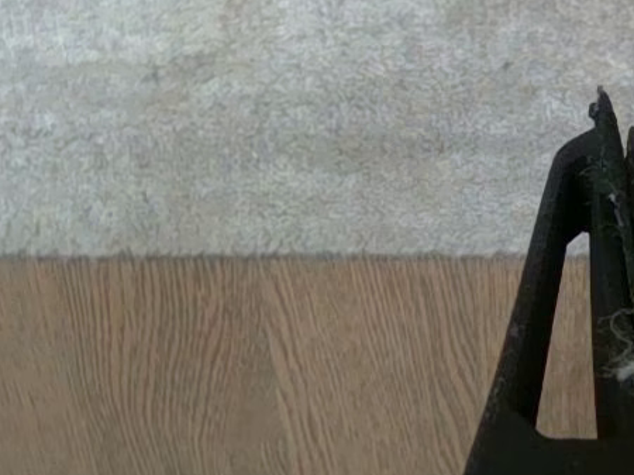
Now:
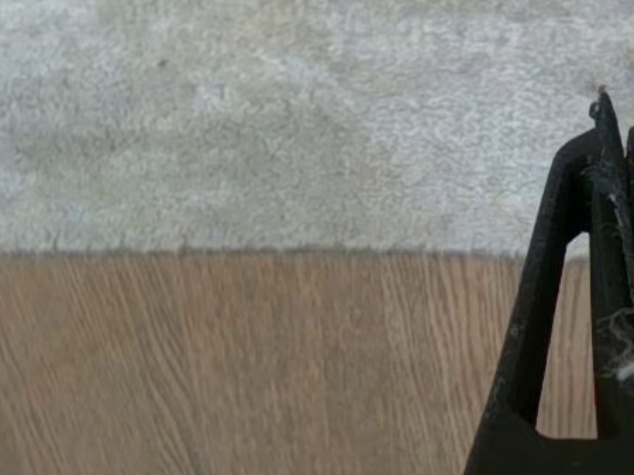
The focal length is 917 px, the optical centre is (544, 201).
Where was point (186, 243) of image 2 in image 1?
[502, 248]
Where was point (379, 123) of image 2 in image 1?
out of view
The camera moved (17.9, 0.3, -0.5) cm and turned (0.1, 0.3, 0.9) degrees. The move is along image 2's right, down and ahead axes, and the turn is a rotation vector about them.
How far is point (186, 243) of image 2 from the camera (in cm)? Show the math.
In image 1: (502, 248)
Lens distortion: small
Without the rotation = (502, 248) rotated by (-0.1, -0.3, -0.9) degrees = (498, 250)
Disparity in x = 498 - 186 = 312 px
Pixels from centre = 498 - 544 = -46 px
Depth = (focal length * move right - pixels from centre * move ahead) / disparity = (917 * 17.9 - (-46) * (-0.5)) / 312 = (16414.3 - 23) / 312 = 16391.3 / 312 = 52.5 cm
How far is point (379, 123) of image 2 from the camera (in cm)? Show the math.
In image 1: out of view, so can't triangulate
Depth by eye: about 48.6 cm
